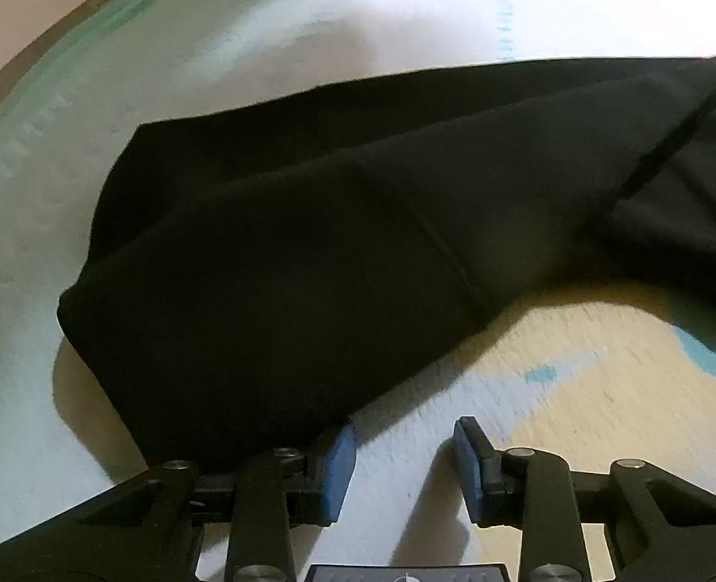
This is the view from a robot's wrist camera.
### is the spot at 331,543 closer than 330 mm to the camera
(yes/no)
yes

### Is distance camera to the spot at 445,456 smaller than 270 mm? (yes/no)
yes

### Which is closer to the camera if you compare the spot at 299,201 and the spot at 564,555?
the spot at 564,555

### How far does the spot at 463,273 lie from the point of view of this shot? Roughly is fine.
about 145 mm

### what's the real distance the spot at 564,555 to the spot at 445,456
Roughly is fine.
about 86 mm

